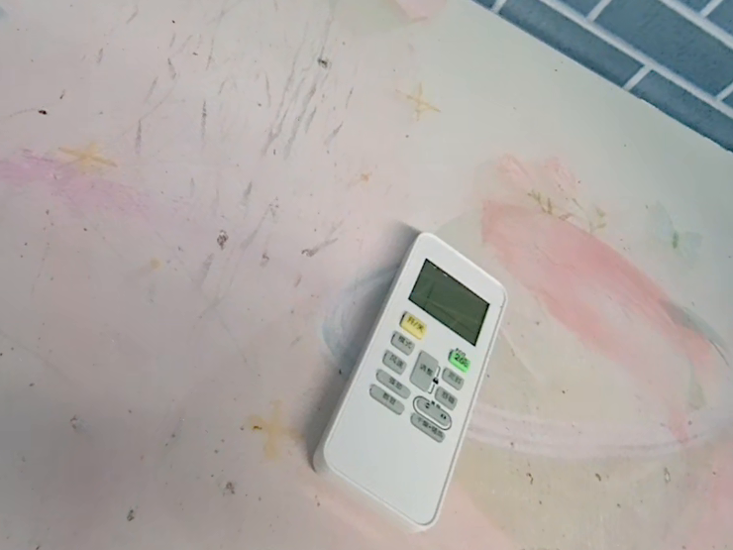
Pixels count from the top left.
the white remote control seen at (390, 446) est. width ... 5.5 centimeters
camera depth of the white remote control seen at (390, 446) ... 27.3 centimeters
